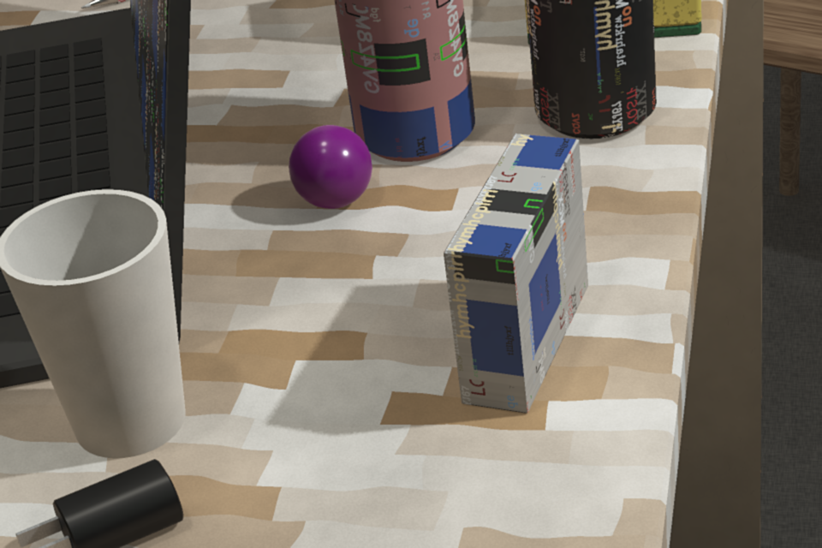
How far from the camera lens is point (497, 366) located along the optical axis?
2.217 ft

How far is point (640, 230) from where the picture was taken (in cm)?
78.3

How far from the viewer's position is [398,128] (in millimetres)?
838

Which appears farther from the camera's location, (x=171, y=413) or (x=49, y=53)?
(x=49, y=53)

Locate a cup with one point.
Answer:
(102, 316)

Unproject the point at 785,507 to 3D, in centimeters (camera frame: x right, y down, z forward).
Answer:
(42.7, 26.6, 196.2)

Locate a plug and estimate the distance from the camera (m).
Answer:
[111,511], 0.636 m

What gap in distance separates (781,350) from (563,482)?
1601mm

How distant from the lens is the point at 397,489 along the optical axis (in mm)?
658

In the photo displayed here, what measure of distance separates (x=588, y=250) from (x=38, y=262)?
0.806ft

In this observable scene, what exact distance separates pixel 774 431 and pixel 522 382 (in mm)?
1457

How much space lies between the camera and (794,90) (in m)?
2.387

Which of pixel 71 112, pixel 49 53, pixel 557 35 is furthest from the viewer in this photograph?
pixel 49 53

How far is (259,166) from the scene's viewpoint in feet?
2.849

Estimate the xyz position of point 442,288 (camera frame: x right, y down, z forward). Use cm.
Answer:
(1.4, 0.7, 76.3)

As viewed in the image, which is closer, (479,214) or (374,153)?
(479,214)

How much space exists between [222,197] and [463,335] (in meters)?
0.217

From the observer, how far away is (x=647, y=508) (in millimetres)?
634

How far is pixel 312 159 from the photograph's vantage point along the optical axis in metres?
0.803
